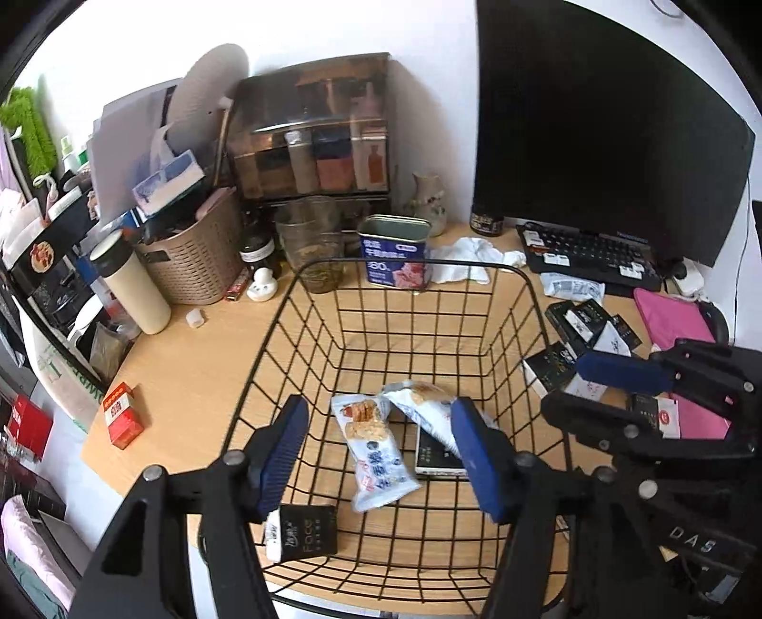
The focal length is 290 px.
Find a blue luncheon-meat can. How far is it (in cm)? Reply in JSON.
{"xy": [395, 239], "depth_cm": 33.8}
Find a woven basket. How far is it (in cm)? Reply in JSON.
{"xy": [205, 263], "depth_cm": 36.7}
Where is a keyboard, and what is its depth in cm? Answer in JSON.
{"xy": [620, 265], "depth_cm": 38.1}
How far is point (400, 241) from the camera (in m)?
0.338
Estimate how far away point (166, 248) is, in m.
0.321
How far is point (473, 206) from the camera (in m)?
0.352
